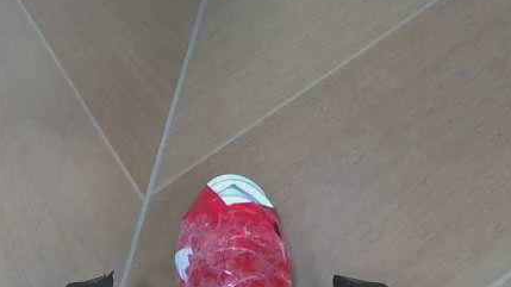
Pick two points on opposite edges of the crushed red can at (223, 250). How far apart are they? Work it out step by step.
Physical size ≈ 5.1 cm
Edges: (176, 250), (287, 250)
Size in the image = 287 − 176 = 111 px
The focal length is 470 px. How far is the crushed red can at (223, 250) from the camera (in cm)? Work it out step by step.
Distance = focal length × physical size ÷ size in the image = 470 × 5.1 ÷ 111 = 21.6 cm
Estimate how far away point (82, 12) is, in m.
0.353
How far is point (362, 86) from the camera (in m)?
0.267
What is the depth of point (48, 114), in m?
0.318
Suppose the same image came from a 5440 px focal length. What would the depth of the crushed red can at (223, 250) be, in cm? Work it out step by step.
Distance = focal length × physical size ÷ size in the image = 5440 × 5.1 ÷ 111 = 249.9 cm
